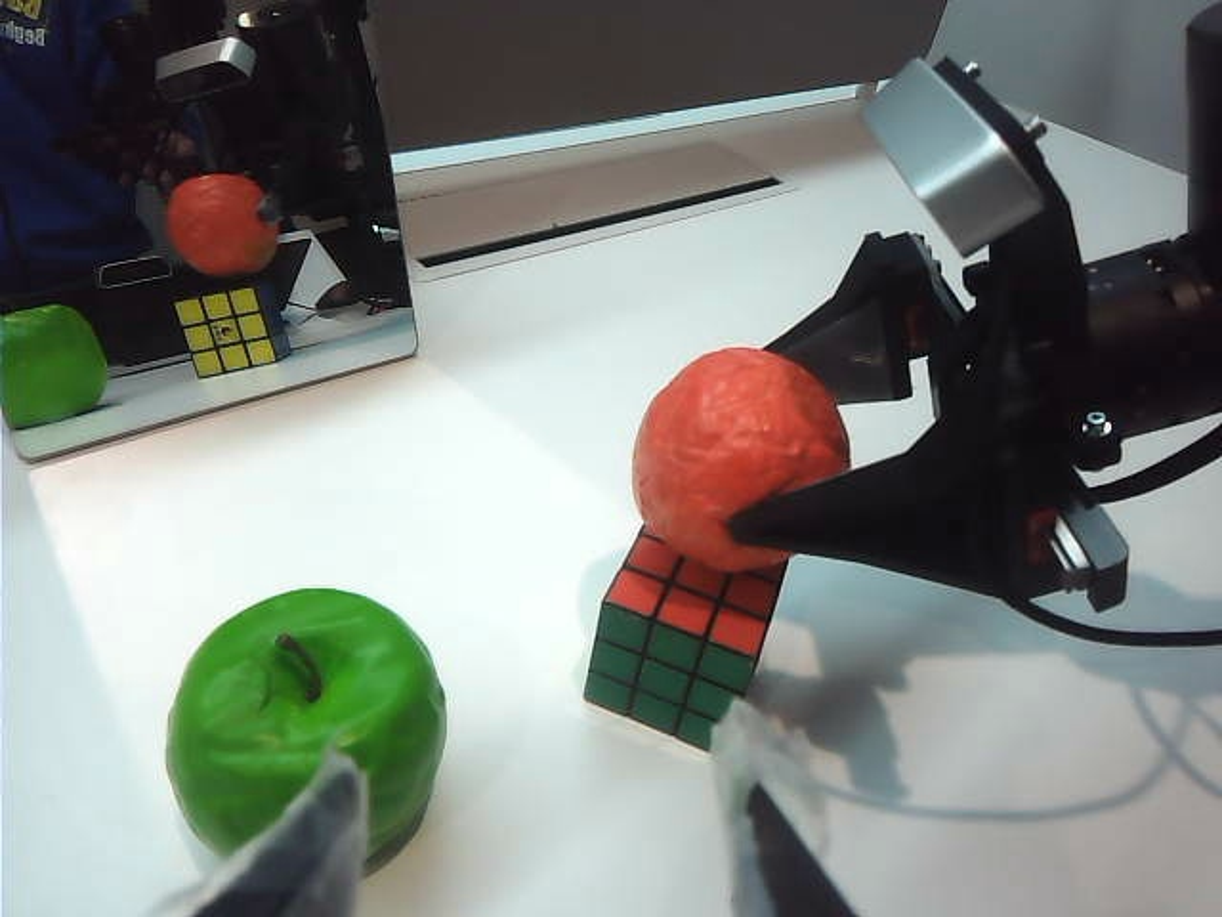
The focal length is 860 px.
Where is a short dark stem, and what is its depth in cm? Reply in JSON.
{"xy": [287, 640], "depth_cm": 24.3}
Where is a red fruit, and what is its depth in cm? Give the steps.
Pixel: (745, 428)
Edges: (673, 547), (795, 365)
Apparent span = √((795 - 673)² + (547 - 365)²) = 219 px
Actual span ≈ 7.2 cm
Distance from the camera = focal length × actual span / apparent span = 860 × 7.2 / 219 = 28.3 cm
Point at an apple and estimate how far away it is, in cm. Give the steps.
Pixel: (316, 669)
Edges: (172, 709), (443, 740)
Apparent span = √((443 - 172)² + (740 - 709)²) = 273 px
Actual span ≈ 7.5 cm
Distance from the camera = focal length × actual span / apparent span = 860 × 7.5 / 273 = 23.6 cm
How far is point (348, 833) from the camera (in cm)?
9.3
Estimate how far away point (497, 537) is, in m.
0.395
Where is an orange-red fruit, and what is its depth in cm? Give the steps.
Pixel: (218, 234)
Edges: (222, 174), (222, 276)
Apparent span = 276 - 174 = 102 px
Actual span ≈ 4.6 cm
Distance from the camera = focal length × actual span / apparent span = 860 × 4.6 / 102 = 38.8 cm
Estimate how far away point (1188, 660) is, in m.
0.401
